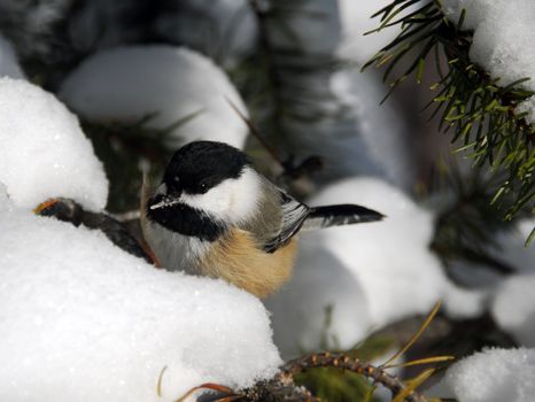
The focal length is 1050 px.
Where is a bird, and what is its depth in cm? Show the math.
Position in the image: (231, 219)
Edges: (144, 201), (380, 219)
Apparent size = √((380 − 144)² + (219 − 201)²) = 237 px
Physical size ≈ 10.9 cm
Distance from the camera = focal length × physical size / apparent size = 1050 × 10.9 / 237 = 48.3 cm
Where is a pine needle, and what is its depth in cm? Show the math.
Position in the image: (415, 335)
Edges: (387, 366), (440, 300)
Apparent size = √((440 − 387)² + (366 − 300)²) = 85 px
Physical size ≈ 3.1 cm
Distance from the camera = focal length × physical size / apparent size = 1050 × 3.1 / 85 = 38.3 cm
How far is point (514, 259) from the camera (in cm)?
59.4
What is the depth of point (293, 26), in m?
0.54
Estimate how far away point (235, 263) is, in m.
0.47
